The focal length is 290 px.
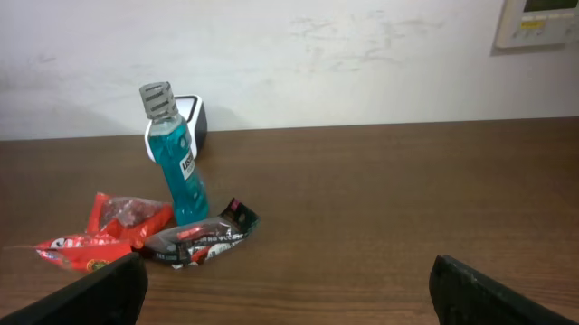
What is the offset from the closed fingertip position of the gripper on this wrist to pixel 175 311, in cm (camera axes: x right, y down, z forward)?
(-10.4, 10.5, 17.6)

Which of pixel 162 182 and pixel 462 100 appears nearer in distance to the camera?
pixel 162 182

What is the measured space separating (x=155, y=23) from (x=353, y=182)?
0.465 metres

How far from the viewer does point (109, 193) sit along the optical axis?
459mm

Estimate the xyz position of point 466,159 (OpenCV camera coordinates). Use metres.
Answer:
(0.286, -0.004, 0.466)

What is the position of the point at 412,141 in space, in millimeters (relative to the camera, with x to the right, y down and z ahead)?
(230, -37, 533)

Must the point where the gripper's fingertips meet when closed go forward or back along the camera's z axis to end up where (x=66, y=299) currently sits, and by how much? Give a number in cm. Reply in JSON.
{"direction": "back", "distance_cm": 3.1}

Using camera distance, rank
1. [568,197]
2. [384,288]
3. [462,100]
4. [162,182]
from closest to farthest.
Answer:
1. [384,288]
2. [568,197]
3. [162,182]
4. [462,100]

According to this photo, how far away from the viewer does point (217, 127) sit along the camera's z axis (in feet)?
2.121

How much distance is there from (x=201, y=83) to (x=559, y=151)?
2.100 ft

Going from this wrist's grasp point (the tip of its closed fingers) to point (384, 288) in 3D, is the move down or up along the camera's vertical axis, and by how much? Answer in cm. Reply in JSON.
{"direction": "down", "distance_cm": 8.5}

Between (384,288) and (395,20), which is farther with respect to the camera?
(395,20)

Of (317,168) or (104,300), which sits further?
(317,168)

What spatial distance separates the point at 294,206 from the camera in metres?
0.395

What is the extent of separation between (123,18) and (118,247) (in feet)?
1.509

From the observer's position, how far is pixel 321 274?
0.294 meters

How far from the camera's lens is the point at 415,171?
44.5 cm

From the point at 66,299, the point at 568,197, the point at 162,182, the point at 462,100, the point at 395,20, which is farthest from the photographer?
the point at 462,100

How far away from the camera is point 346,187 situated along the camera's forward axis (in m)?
0.424

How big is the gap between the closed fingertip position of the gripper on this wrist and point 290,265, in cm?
22.6

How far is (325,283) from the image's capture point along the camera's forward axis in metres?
0.285

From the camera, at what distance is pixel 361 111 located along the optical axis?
23.74 inches

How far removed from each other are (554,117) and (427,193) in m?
0.406

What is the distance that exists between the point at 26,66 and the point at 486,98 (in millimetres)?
938

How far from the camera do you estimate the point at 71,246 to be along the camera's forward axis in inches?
11.31

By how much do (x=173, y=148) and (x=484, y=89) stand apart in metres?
0.573

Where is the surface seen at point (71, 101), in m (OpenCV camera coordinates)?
(-0.477, -0.133, 0.642)
